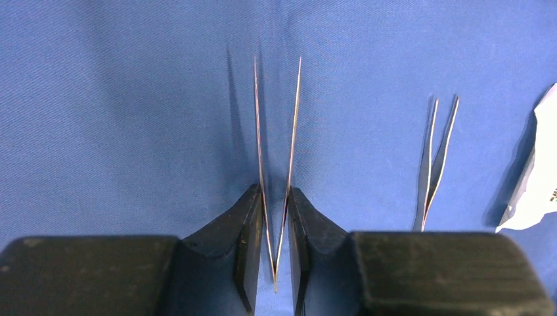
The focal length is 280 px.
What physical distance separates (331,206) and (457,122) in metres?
0.091

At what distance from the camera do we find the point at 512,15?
5.94 inches

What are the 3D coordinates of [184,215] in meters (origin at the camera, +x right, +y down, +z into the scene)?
(-0.046, 0.027, 0.140)

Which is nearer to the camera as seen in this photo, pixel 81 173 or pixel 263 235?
pixel 81 173

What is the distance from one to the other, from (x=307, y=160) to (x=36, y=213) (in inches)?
4.88

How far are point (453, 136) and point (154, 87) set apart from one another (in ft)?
0.550

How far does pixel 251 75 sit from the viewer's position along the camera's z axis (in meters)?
0.124

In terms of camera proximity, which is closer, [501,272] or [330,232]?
[501,272]

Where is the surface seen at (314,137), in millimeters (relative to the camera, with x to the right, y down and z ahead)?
(19, -11, 145)

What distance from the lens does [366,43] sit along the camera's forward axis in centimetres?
13.4

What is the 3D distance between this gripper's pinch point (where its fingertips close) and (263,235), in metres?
0.027

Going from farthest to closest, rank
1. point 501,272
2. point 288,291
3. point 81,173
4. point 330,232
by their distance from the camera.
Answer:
1. point 288,291
2. point 81,173
3. point 330,232
4. point 501,272

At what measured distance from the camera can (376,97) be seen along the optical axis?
146mm

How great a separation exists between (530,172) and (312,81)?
0.173 metres

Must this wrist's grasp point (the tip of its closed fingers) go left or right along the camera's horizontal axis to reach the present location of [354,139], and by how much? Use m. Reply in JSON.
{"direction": "right", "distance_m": 0.043}

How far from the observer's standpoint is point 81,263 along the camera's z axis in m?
0.032

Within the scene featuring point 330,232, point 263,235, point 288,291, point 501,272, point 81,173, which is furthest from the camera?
point 288,291

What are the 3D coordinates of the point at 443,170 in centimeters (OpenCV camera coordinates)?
(10.5, 0.7, 18.0)

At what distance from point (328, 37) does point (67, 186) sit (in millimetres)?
130

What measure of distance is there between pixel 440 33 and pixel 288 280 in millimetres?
162

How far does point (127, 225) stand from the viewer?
0.437ft

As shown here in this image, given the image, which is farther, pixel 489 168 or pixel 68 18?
pixel 489 168

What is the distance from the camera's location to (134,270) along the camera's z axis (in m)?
0.032

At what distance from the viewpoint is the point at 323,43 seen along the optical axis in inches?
5.04

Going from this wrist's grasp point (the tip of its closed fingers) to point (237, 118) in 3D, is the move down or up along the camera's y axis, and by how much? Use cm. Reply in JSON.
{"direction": "up", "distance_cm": 3.6}

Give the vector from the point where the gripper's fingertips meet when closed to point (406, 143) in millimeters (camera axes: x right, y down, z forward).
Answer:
(76, -27, 14)

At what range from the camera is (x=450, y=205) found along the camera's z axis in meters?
0.195
